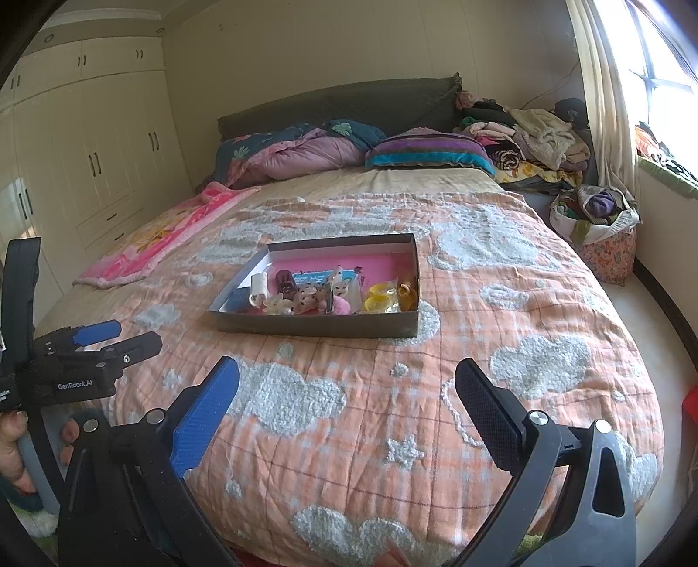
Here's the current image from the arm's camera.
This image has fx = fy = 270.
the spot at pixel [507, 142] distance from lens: 124.9 cm
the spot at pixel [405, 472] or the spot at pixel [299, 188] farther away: the spot at pixel [299, 188]
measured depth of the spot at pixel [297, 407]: 26.4 cm
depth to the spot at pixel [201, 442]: 7.2 cm
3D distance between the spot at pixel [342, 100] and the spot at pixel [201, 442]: 232.6 cm
